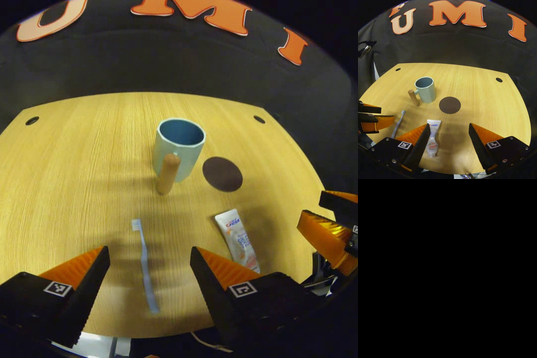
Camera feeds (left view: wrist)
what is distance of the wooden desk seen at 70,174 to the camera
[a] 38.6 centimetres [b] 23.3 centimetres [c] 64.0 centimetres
[b] 23.3 centimetres
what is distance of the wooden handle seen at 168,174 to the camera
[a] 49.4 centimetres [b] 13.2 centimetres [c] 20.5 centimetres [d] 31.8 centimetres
[c] 20.5 centimetres
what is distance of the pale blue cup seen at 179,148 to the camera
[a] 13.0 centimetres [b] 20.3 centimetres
[b] 20.3 centimetres
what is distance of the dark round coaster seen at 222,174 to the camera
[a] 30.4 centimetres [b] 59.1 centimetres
[a] 30.4 centimetres
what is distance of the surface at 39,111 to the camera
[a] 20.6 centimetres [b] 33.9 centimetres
[b] 33.9 centimetres
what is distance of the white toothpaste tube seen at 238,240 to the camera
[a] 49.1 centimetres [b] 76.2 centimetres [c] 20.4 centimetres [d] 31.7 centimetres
[c] 20.4 centimetres
